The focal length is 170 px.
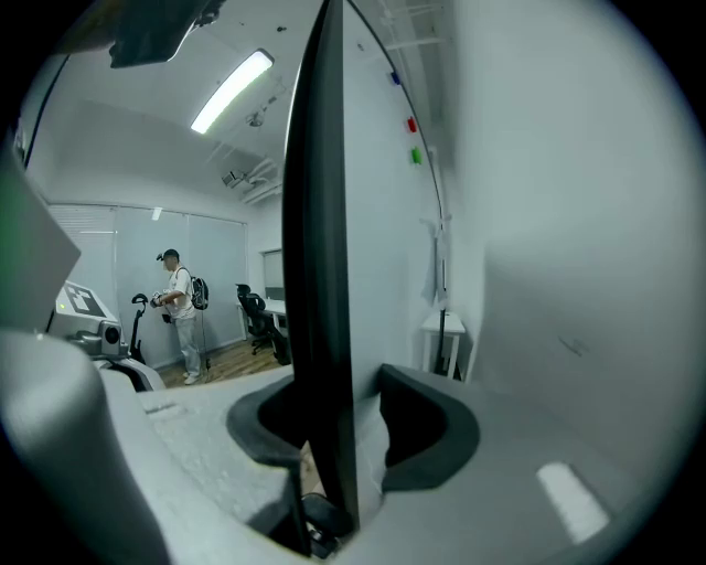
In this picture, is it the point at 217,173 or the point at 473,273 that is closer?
the point at 473,273

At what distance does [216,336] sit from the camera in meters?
2.51

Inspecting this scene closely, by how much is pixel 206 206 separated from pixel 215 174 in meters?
0.69

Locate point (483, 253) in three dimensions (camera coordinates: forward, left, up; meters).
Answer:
(1.142, -1.042, 0.239)

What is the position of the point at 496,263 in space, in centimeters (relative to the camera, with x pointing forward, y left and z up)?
(89.3, -92.9, 12.9)

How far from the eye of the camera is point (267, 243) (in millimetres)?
3248

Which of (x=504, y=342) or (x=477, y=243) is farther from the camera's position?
(x=477, y=243)

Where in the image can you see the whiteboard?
(386, 210)

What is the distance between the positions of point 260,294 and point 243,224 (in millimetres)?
1556

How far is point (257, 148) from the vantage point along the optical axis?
7.569 feet

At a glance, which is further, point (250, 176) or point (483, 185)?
point (250, 176)

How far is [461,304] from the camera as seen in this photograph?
1.85m

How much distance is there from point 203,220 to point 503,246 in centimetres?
401.0

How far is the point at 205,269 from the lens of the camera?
2397mm

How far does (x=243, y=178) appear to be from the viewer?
257.3cm

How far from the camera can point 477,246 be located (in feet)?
4.31

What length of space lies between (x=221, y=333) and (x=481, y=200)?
4.19m

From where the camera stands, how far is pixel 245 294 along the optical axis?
2.31 meters
